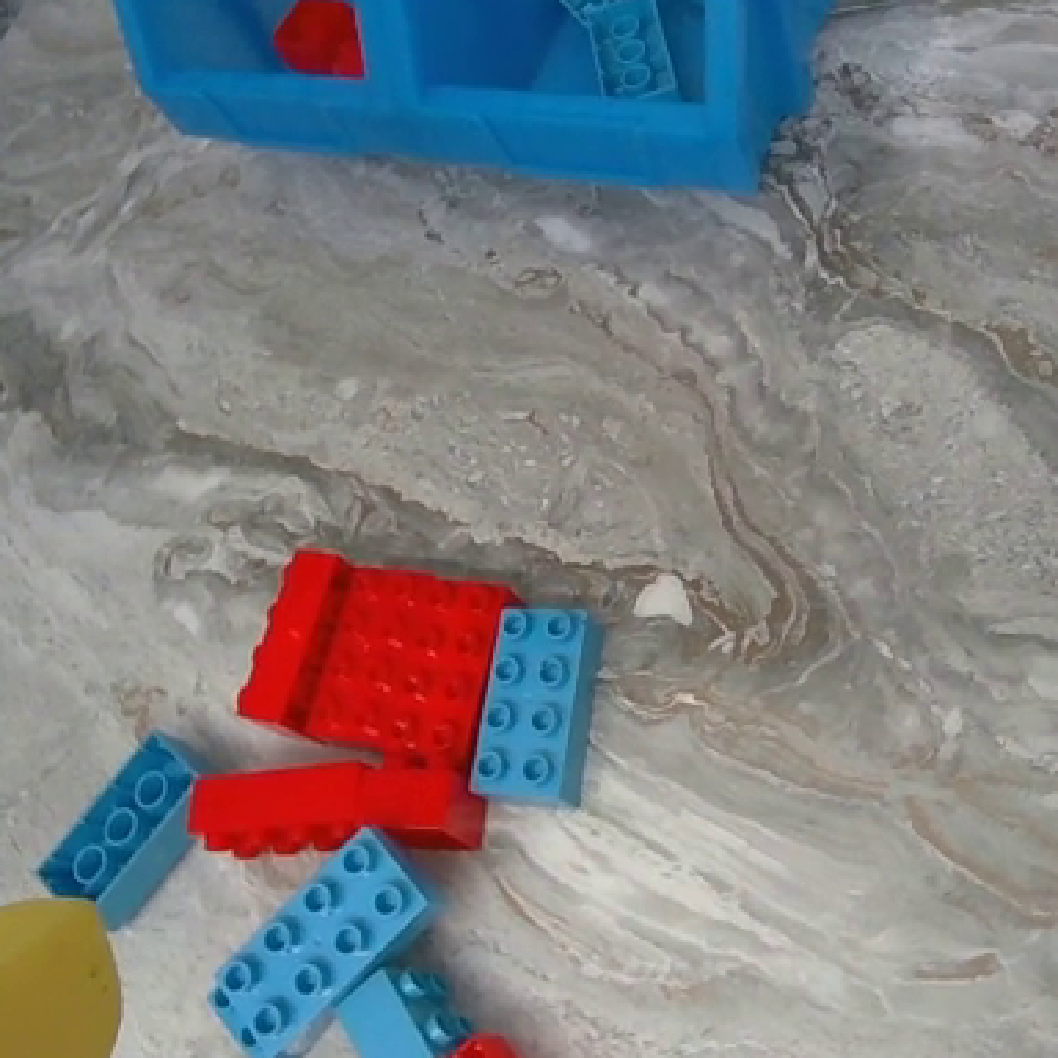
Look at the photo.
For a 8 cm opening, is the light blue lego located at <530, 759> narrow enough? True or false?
True
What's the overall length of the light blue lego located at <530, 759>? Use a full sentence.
The overall length of the light blue lego located at <530, 759> works out to 6 cm.
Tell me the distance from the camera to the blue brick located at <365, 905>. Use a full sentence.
Seen from the camera, the blue brick located at <365, 905> lies at a depth of 32 cm.
